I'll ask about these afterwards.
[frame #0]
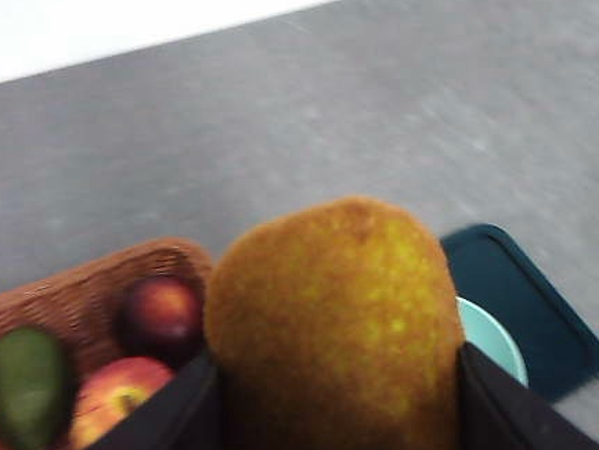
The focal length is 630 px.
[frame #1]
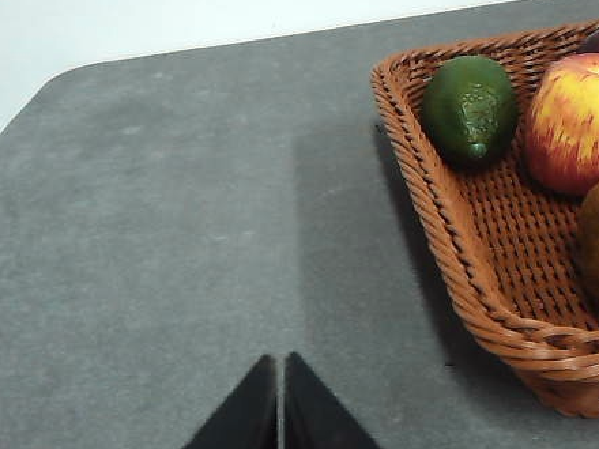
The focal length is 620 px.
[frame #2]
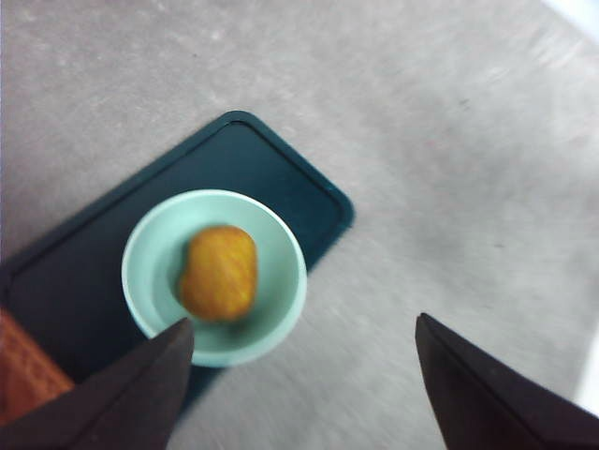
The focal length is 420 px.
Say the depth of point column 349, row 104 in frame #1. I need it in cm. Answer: About 51.7cm.
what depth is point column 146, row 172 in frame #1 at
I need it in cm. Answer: Close to 45.9cm.
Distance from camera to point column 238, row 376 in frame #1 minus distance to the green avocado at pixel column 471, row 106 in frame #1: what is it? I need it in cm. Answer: -7.5cm.
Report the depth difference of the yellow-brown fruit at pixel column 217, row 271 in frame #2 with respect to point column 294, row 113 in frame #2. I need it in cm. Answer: -14.9cm, approximately.
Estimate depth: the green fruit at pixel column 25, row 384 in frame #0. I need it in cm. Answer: Around 41.1cm.
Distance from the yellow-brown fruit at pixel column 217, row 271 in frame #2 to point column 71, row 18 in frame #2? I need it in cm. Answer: About 31.8cm apart.
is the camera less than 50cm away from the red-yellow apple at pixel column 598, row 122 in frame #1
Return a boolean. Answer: true
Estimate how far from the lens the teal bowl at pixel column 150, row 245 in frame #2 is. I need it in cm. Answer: Around 30.5cm.
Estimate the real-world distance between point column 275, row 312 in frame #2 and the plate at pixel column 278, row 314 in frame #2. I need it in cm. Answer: Just about 0.5cm.
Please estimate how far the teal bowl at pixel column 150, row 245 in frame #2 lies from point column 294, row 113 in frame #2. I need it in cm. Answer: Close to 22.2cm.
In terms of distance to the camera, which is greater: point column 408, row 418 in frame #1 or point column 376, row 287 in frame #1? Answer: Looks like point column 376, row 287 in frame #1.
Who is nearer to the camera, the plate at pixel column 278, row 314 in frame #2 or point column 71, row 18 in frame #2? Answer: That would be the plate at pixel column 278, row 314 in frame #2.
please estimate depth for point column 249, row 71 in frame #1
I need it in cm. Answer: It's 62.1cm away.
